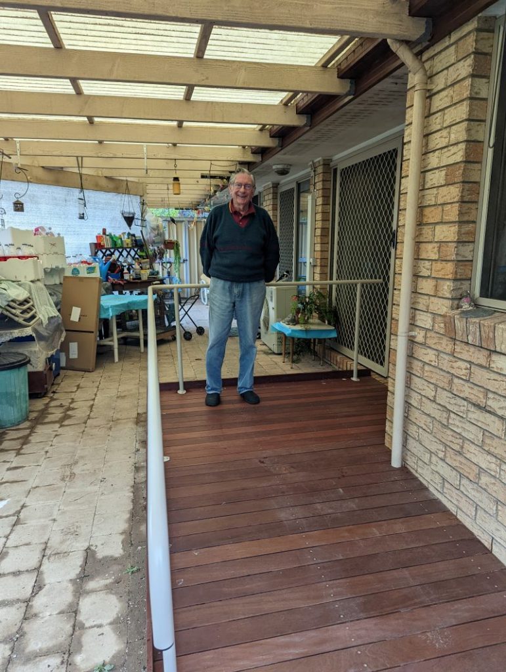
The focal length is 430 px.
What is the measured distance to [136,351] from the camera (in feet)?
19.8

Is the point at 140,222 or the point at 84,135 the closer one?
the point at 84,135

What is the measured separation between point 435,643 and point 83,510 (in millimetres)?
1795

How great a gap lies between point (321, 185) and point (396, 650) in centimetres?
453

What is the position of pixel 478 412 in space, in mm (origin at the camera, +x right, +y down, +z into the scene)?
(942, 320, 1807)

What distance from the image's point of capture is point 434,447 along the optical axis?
212 centimetres

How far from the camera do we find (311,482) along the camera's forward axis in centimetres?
225

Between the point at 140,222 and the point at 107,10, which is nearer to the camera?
the point at 107,10

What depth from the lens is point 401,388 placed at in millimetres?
2303

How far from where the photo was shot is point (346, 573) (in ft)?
5.42

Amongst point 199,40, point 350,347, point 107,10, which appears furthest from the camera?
point 350,347

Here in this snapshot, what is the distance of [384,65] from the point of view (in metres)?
2.39

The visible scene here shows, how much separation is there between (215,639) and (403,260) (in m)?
1.82

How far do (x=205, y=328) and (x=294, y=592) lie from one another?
600 centimetres

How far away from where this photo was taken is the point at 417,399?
7.39ft

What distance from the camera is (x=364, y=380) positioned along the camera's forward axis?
389cm

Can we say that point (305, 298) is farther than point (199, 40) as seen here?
Yes

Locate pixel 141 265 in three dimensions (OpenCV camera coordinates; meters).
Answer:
(-1.75, -1.11, 6.77)

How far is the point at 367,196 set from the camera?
4148mm

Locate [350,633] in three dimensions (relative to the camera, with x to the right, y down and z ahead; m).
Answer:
(0.32, 0.97, 1.41)

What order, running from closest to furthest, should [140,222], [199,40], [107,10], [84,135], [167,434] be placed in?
[107,10] → [199,40] → [167,434] → [84,135] → [140,222]

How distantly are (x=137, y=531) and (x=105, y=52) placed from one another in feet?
8.93

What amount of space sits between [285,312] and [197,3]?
3.75 metres
